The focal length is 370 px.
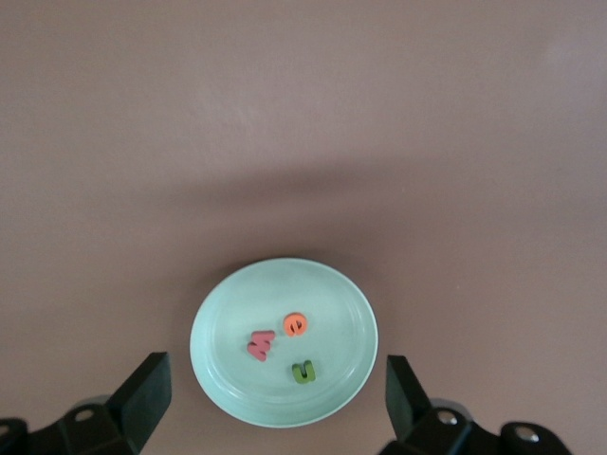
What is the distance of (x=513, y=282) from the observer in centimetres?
42.0

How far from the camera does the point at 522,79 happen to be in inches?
14.59

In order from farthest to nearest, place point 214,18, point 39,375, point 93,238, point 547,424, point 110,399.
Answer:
point 547,424 > point 39,375 > point 93,238 > point 214,18 > point 110,399

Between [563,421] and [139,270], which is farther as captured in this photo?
[563,421]

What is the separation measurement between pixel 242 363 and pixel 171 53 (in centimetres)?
32.5

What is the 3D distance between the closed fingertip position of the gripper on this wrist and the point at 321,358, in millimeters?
268

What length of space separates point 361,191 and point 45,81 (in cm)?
31.6

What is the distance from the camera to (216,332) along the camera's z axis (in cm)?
39.5

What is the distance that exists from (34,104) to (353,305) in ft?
1.205

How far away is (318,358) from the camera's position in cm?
41.5

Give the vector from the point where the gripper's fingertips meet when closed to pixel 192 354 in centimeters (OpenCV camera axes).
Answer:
(-10.7, 7.0, 21.4)

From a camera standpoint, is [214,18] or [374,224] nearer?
[214,18]

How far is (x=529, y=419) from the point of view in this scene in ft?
1.521

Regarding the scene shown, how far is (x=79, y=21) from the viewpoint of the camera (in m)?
0.326

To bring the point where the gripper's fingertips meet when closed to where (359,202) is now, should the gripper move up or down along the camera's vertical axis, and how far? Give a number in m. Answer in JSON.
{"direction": "up", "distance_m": 0.088}

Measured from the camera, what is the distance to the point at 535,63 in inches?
14.50

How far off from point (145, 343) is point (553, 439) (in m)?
0.394

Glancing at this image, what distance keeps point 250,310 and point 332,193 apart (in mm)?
152

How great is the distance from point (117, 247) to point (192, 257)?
2.98 inches

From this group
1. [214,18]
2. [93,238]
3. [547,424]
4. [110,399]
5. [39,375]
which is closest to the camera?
[110,399]

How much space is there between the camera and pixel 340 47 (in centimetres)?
35.0

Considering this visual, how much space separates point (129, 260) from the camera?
0.378 metres

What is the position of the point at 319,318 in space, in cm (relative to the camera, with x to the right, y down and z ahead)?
(1.5, 9.9, 40.5)

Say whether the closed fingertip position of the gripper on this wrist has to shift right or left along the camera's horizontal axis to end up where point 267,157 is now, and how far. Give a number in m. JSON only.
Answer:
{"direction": "left", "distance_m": 0.027}

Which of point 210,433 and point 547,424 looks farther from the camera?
point 547,424

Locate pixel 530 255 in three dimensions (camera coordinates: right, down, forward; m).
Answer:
(0.256, 0.030, 0.415)

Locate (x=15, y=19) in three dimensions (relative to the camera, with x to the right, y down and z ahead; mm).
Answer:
(-255, -184, 322)
